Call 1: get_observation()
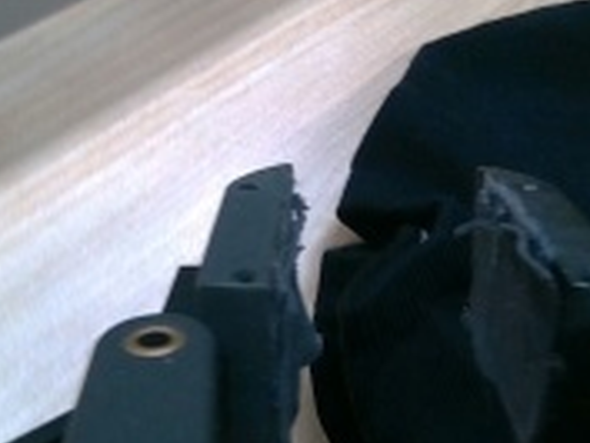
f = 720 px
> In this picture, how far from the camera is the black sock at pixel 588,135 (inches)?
Roughly 8.0 inches.
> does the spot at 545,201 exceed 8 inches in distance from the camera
No.
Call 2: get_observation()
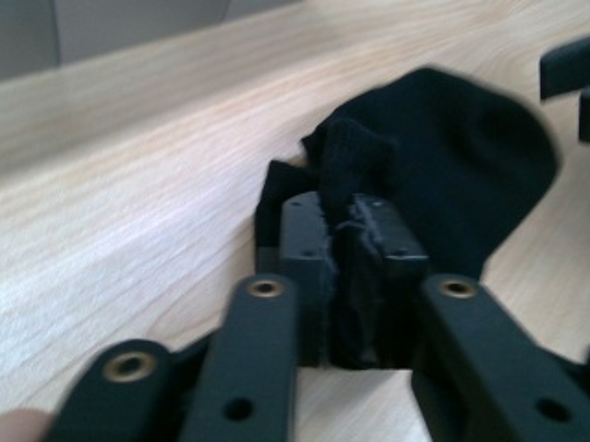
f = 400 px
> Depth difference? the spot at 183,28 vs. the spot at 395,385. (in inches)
Roughly 1.4 inches.
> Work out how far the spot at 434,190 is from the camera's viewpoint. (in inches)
Roughly 5.7 inches.
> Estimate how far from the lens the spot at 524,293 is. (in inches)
Roughly 6.9 inches.
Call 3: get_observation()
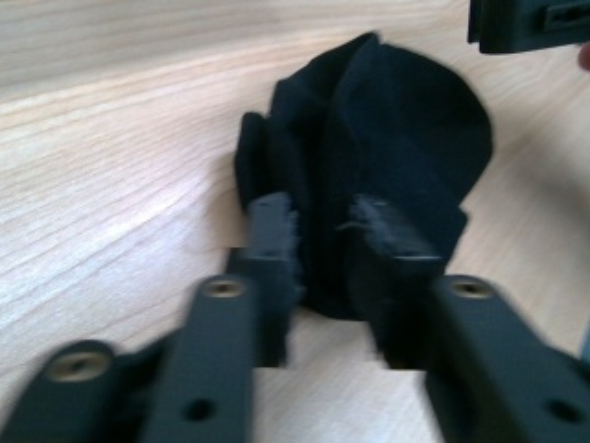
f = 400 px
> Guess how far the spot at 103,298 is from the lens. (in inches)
Roughly 3.8 inches.
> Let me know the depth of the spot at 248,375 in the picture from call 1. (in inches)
Roughly 2.9 inches.
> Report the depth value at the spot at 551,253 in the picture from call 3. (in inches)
Roughly 8.2 inches.
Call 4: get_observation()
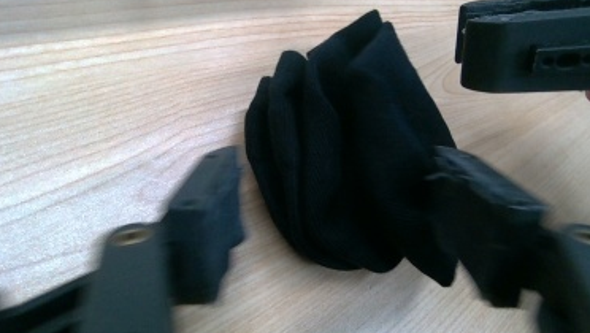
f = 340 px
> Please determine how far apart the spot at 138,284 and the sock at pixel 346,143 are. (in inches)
Roughly 2.7 inches.
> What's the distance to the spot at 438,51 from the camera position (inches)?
Roughly 8.5 inches.
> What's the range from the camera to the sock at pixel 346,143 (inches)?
Roughly 4.1 inches.
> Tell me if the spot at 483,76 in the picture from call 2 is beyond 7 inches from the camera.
Yes.
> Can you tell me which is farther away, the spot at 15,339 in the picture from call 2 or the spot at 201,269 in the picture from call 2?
The spot at 201,269 in the picture from call 2.
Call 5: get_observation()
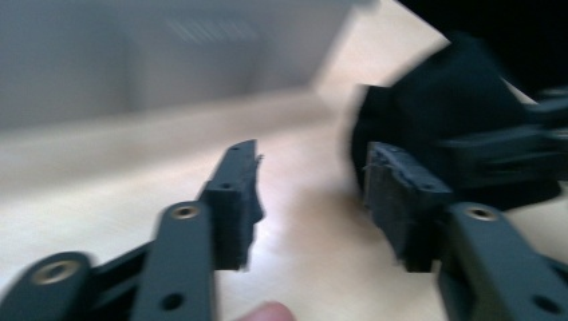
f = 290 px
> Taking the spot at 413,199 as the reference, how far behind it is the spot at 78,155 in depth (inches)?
Roughly 2.3 inches.
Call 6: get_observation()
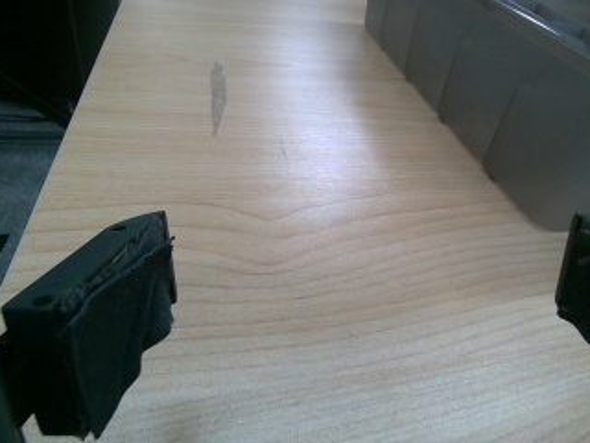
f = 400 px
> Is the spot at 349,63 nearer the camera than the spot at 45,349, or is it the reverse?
The spot at 45,349.
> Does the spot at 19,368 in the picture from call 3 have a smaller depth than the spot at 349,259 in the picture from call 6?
Yes.
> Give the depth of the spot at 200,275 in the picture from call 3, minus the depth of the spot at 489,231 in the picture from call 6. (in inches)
-2.8 inches.
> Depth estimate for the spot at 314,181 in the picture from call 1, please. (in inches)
Roughly 7.2 inches.
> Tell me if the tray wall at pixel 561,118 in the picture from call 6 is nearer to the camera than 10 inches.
Yes.
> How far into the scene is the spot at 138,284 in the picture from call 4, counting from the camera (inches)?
Roughly 2.1 inches.
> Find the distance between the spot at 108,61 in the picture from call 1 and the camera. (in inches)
Roughly 7.4 inches.
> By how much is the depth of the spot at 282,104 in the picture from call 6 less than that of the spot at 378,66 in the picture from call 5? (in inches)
2.4 inches.
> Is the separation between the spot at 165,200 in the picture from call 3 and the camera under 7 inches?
Yes.
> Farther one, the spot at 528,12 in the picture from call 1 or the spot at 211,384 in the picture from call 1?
The spot at 528,12 in the picture from call 1.
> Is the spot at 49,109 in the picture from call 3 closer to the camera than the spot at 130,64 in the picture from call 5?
Yes.
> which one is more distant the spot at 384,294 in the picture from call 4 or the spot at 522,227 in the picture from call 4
The spot at 384,294 in the picture from call 4.
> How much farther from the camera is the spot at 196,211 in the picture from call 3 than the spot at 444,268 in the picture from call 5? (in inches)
2.0 inches.
